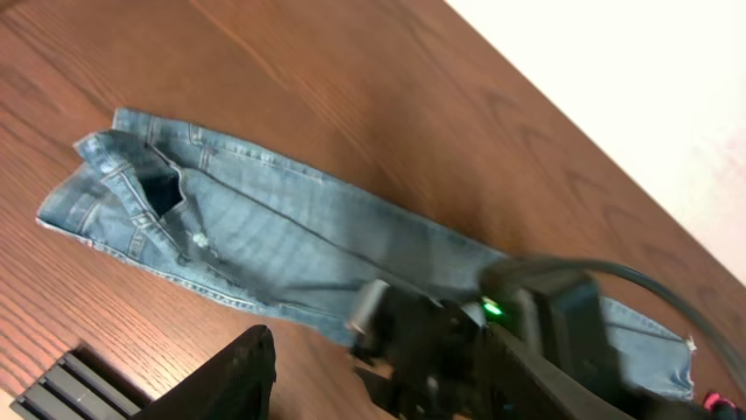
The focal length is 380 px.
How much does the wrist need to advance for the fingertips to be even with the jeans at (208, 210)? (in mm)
around 327 mm

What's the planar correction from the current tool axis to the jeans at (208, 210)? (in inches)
left by 8 in, down by 5 in

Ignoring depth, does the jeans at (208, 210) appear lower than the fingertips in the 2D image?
no

